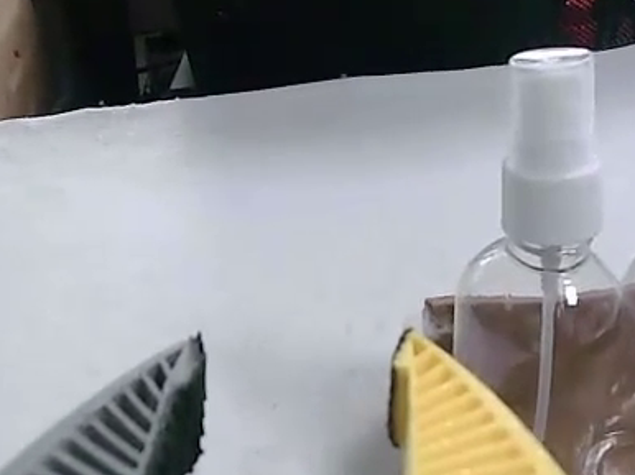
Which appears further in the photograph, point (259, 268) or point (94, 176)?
point (94, 176)

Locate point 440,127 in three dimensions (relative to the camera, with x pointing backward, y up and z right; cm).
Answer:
(-42.1, 6.2, 6.9)

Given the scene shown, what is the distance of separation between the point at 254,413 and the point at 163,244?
0.373 feet

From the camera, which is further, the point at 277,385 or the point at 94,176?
the point at 94,176

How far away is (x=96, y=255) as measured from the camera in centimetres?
35.6

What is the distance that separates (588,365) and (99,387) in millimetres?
184

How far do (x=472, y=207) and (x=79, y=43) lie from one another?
1.437 meters

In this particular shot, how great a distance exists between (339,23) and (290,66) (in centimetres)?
6.0

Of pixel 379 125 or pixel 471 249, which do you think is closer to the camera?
pixel 471 249

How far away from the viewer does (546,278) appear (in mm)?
184

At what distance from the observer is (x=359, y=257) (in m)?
0.342

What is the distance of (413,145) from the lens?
0.409m

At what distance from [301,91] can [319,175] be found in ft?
0.300

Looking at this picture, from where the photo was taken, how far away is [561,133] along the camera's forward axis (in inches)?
6.59

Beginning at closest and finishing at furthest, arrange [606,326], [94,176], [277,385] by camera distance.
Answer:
[606,326] → [277,385] → [94,176]

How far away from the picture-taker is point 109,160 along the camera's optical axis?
1.380 feet

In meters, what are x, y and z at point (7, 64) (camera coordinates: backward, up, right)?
(-1.198, 0.289, -0.519)

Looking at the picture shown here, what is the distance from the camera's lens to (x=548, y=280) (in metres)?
0.184

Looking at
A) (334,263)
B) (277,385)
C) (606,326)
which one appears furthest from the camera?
(334,263)

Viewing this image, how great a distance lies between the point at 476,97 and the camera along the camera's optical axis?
44.2 cm

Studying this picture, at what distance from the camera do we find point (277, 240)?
0.356 metres

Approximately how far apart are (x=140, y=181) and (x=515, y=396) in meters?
0.259

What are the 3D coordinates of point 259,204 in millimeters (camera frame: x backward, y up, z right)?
(-378, 17, -30)
